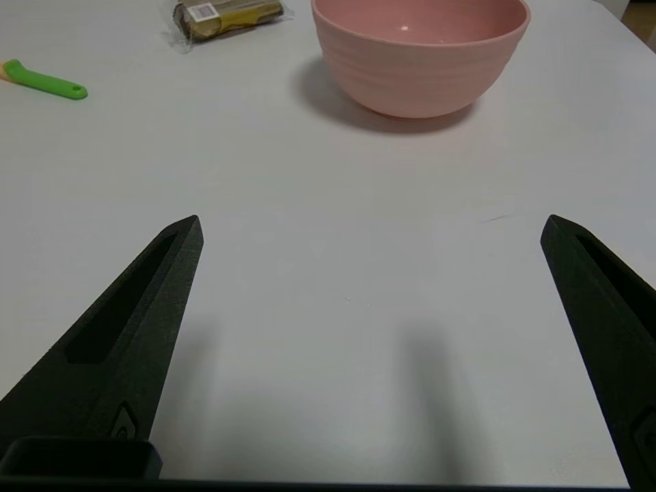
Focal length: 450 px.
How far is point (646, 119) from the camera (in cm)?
34.0
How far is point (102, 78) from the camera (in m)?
0.387
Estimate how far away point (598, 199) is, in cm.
27.5
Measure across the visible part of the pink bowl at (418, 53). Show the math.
Real span: about 12.2 cm
Edges: (324, 59), (509, 59)
Apparent span = 509 - 324 = 185 px
